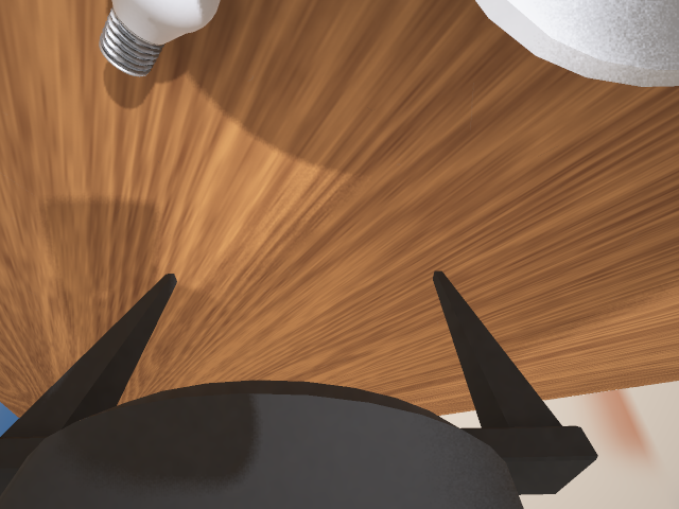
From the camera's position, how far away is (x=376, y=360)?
404 millimetres

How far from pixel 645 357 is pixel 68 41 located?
0.575m

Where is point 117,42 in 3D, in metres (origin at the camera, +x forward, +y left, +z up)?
(0.089, 0.062, 0.059)

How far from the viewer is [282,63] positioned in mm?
111

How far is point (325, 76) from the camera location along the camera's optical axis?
4.51 inches

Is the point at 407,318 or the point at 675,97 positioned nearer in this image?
the point at 675,97

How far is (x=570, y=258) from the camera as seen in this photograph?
21.0 centimetres

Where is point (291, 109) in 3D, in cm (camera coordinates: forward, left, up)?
(12.5, 1.9, 5.7)

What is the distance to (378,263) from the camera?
21.7 centimetres

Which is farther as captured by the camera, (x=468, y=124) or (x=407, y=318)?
(x=407, y=318)

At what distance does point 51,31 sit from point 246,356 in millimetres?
356

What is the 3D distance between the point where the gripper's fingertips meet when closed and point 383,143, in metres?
0.068

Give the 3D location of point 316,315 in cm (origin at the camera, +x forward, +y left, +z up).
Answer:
(29.0, 2.1, -5.5)

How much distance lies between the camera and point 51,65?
4.41 inches

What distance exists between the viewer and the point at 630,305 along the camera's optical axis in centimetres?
26.8

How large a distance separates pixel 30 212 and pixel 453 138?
0.739ft

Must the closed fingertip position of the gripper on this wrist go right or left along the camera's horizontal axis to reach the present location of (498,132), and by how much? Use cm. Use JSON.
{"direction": "right", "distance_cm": 7.8}

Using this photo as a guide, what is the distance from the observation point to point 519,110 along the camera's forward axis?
0.125 metres

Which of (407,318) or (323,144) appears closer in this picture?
(323,144)

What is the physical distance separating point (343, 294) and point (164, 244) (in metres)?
0.131

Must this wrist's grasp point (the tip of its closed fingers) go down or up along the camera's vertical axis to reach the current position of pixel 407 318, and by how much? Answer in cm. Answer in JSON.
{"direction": "down", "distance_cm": 5.2}

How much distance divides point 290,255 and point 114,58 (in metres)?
0.134

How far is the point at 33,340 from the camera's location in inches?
13.96

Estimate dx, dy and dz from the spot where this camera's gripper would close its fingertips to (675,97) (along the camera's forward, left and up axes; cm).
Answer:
(0.8, -13.8, 6.7)
